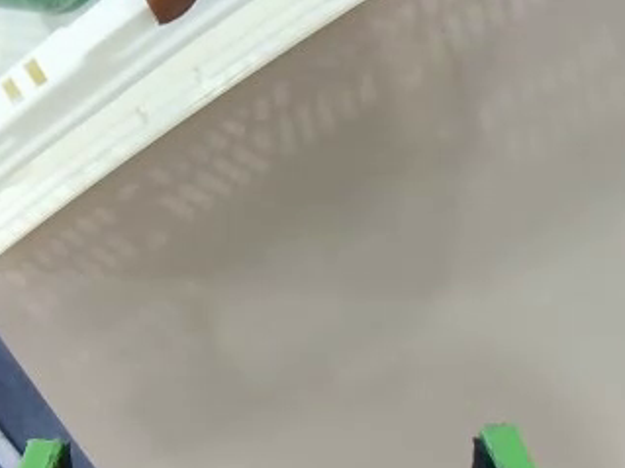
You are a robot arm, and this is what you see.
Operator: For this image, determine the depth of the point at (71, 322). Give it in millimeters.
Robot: ~378 millimeters
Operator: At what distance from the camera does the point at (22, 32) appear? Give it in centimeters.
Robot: ~34.7 centimeters
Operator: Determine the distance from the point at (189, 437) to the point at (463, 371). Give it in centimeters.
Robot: ~15.6 centimeters
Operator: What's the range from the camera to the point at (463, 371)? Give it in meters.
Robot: ~0.360 meters
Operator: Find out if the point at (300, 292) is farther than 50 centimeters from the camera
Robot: no
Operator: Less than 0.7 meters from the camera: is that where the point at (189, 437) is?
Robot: yes
